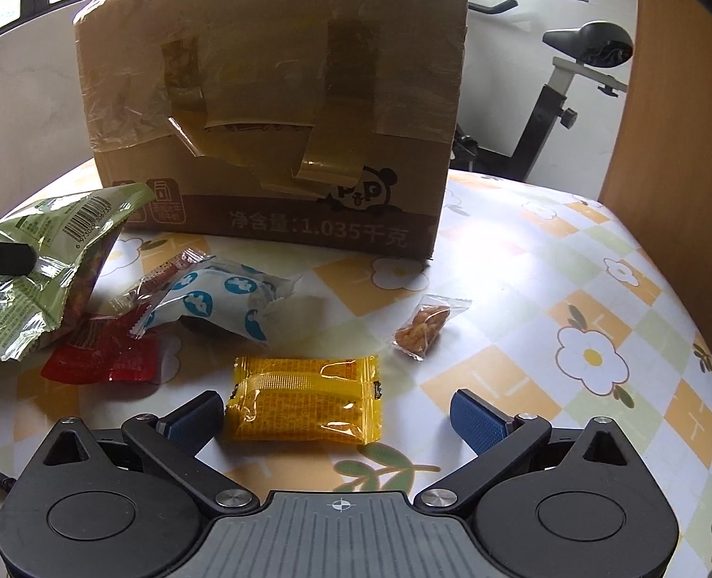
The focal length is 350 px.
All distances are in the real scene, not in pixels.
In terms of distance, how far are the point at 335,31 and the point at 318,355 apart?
18.0 centimetres

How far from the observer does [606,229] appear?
33.3 cm

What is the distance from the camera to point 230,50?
165mm

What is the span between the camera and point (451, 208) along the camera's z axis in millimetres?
321

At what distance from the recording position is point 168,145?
21.3 centimetres

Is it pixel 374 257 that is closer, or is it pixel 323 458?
pixel 323 458

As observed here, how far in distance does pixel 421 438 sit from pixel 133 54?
0.30 m

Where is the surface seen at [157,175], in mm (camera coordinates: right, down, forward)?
(-154, -92, 231)

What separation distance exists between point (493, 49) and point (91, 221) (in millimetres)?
1305

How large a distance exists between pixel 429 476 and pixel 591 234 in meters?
0.33

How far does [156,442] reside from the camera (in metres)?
0.07

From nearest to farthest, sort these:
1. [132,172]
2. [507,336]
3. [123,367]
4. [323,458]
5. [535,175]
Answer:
[323,458] → [123,367] → [507,336] → [132,172] → [535,175]

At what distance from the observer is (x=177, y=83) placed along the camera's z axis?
18.0 centimetres

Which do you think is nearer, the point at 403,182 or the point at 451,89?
the point at 451,89

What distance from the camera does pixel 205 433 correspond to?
106mm

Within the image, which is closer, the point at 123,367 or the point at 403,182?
the point at 123,367

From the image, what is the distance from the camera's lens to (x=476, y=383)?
0.549 feet

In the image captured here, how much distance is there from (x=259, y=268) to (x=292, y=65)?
0.446 ft

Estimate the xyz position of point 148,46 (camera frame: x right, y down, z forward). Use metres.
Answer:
(-0.138, -0.169, 0.162)

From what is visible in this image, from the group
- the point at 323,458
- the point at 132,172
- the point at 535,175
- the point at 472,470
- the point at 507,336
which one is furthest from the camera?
the point at 535,175

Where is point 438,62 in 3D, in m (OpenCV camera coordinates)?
(0.047, -0.126, 0.159)

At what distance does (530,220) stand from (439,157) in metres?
0.18

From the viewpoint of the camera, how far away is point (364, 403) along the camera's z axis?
14.6cm
